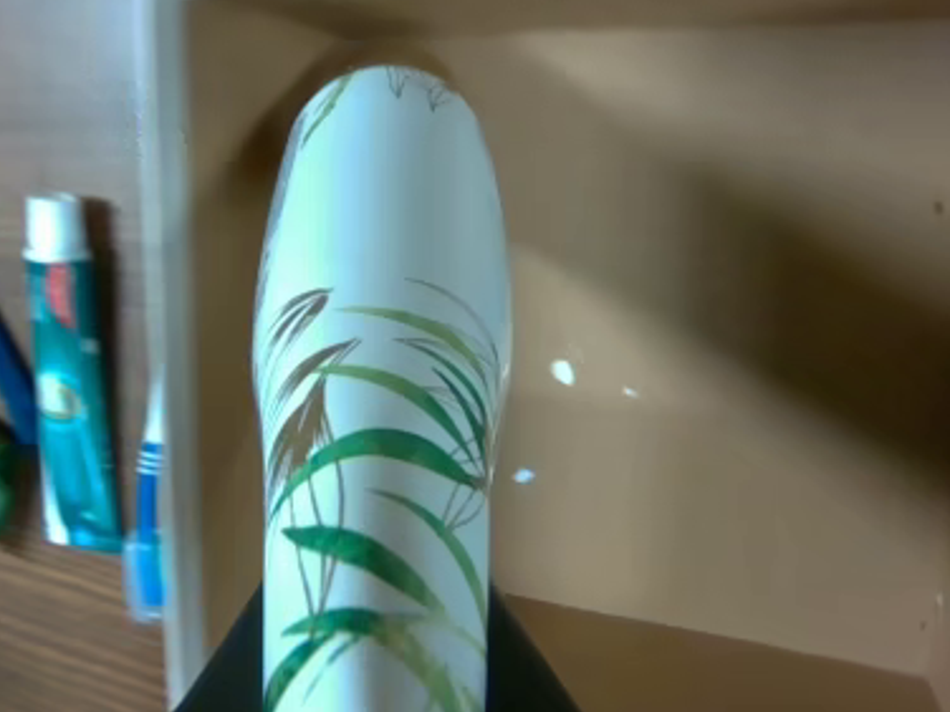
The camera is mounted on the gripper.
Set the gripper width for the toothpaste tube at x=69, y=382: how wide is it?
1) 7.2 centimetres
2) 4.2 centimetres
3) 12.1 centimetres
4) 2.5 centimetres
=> 4
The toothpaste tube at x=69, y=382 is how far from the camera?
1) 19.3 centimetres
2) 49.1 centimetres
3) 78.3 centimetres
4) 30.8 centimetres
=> 4
